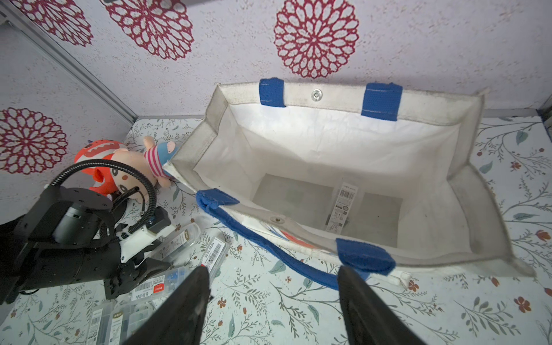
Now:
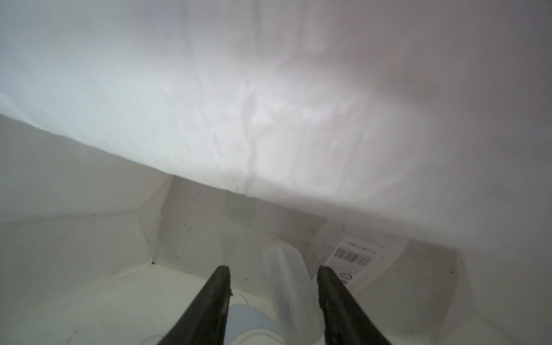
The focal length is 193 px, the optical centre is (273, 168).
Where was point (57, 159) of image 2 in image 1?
[246, 150]
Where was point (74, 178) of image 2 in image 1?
[247, 158]
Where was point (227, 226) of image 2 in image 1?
[287, 205]
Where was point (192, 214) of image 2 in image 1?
[268, 199]
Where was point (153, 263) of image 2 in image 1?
hidden
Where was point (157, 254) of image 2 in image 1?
hidden
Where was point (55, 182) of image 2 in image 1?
[244, 157]
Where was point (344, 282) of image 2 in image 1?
[345, 213]
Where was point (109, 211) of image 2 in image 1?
[248, 177]
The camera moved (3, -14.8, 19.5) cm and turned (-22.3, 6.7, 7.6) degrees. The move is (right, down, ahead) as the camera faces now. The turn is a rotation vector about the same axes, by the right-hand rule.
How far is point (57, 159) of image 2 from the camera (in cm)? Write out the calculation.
In image 1: (246, 150)
Lens distortion: small
Corrected for the turn = (246, 150) rotated by (22.3, -6.7, -7.6) degrees = (209, 72)
Shift in x = 209 - 57 = 152 px
Pixels from centre = 209 - 273 = -64 px
Depth = (focal length × move right - pixels from centre × move ahead) / shift = (193 × 3 - (-64) × 19.5) / 152 = (579 - (-1248)) / 152 = 1827 / 152 = 12.0 cm
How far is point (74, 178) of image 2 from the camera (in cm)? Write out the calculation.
In image 1: (247, 158)
Lens distortion: small
Corrected for the turn = (247, 158) rotated by (22.3, -6.7, -7.6) degrees = (213, 82)
Shift in x = 213 - 74 = 139 px
Pixels from centre = 213 - 273 = -60 px
Depth = (focal length × move right - pixels from centre × move ahead) / shift = (193 × 3 - (-60) × 19.5) / 139 = (579 - (-1170)) / 139 = 1749 / 139 = 12.6 cm
